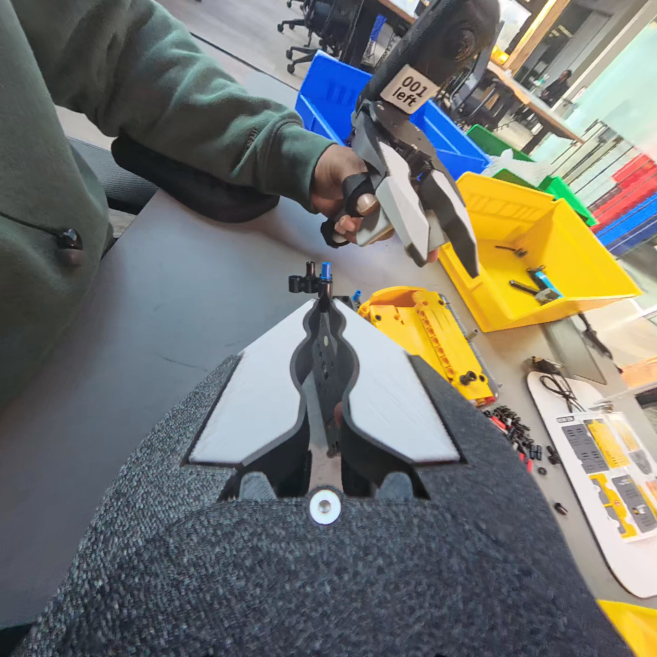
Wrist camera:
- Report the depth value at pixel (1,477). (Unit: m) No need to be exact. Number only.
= 0.14
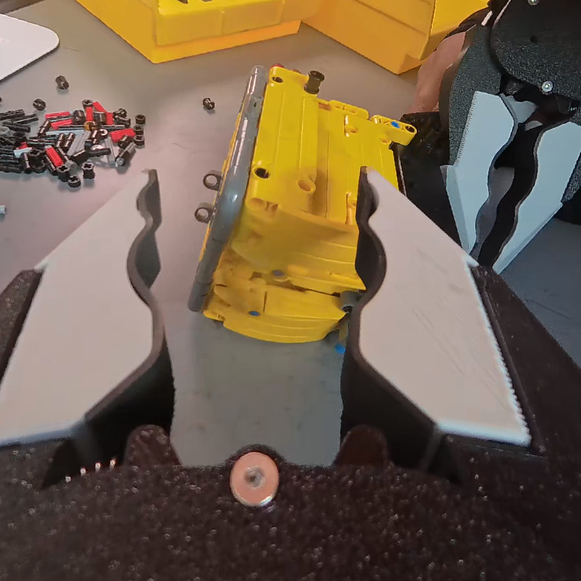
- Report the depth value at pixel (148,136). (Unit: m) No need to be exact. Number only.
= 0.28
